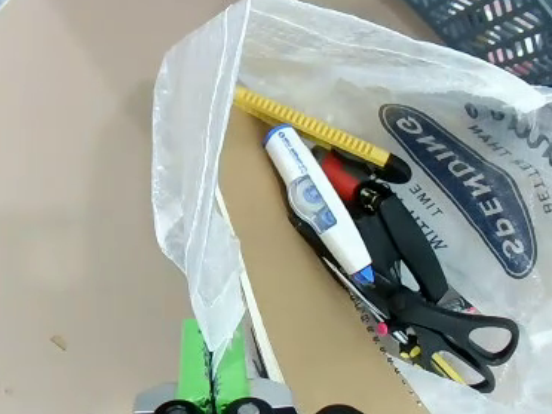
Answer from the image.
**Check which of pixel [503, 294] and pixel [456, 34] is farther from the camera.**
The farther one is pixel [456, 34].

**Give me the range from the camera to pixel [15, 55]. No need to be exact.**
13 in, roughly.

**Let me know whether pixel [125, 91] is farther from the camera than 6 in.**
yes

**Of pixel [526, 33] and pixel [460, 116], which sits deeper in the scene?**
I'd go with pixel [526, 33].

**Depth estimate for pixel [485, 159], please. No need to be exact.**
That's 12 in.

